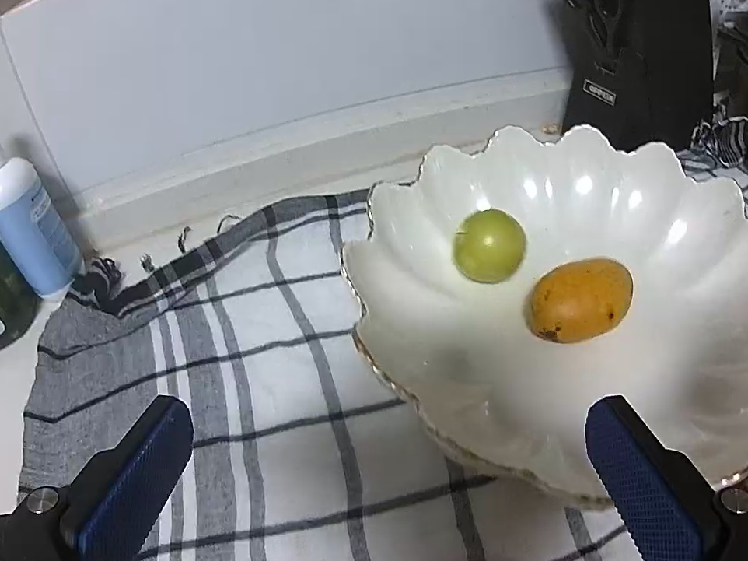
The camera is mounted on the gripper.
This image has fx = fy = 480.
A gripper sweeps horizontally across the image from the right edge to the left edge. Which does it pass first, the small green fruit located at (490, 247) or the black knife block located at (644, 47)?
the black knife block
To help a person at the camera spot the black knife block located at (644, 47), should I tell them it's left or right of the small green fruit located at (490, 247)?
right
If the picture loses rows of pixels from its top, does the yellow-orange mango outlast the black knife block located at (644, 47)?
yes
